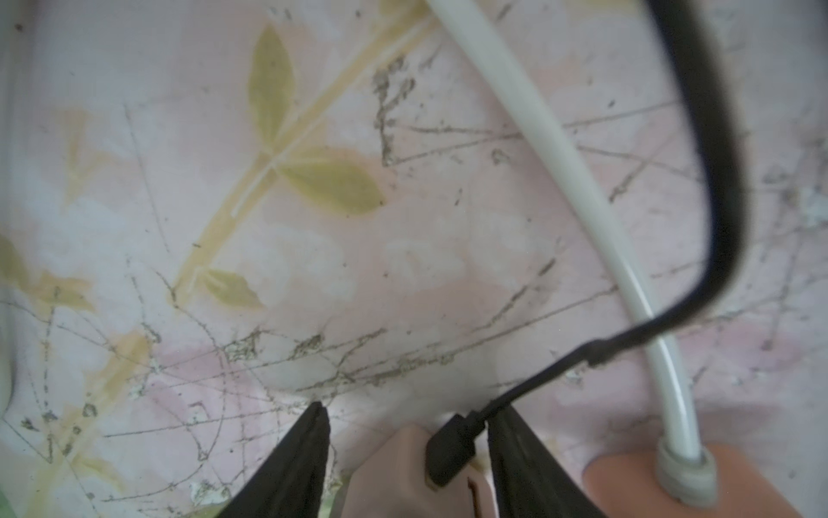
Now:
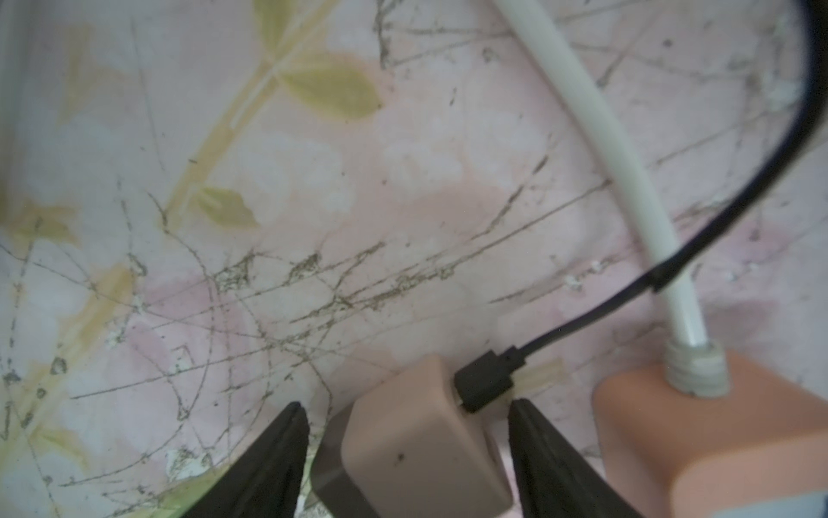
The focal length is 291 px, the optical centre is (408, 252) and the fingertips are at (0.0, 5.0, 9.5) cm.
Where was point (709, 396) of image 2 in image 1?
[696, 505]
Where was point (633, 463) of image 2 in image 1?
out of view
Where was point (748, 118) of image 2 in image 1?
[777, 232]
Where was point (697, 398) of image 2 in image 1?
[684, 504]
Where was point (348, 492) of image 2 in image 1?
out of view
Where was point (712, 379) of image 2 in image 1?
[700, 492]
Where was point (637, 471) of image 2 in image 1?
out of view
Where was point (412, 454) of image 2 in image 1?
out of view
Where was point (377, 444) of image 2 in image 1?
out of view
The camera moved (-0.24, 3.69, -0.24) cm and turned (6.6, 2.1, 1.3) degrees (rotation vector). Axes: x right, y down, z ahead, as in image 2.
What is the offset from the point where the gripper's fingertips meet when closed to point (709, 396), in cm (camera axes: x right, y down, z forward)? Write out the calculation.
In image 1: (696, 505)
Lens distortion: small
With the camera's turn undone = (696, 505) rotated by (-6.6, -2.1, -1.3) degrees = (713, 552)
Disparity in y = 552 - 396 = 156 px
Pixels from centre = 552 - 252 = 300 px
Depth = (focal length * move down - pixels from centre * move ahead) / disparity = (291 * 3.69 - 300 * (-0.24)) / 156 = (1073.79 - (-72)) / 156 = 1145.79 / 156 = 7.3 cm
Right of the camera ~ 7.6 cm
Down from the camera ~ 3.4 cm
From the fingertips = (right, down, depth) - fingertips = (7.6, 3.4, 7.3) - (0.0, 5.0, 9.5) = (7.6, -1.6, -2.2) cm
Between the fingers? no
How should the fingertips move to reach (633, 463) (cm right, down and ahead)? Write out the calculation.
In image 1: out of view, so can't triangulate
Estimated depth ~ 8.1 cm
Right of the camera ~ 6.3 cm
Down from the camera ~ 5.5 cm
From the fingertips = (right, down, depth) - fingertips = (6.3, 5.5, 8.1) - (0.0, 5.0, 9.5) = (6.3, 0.5, -1.4) cm
Between the fingers? no
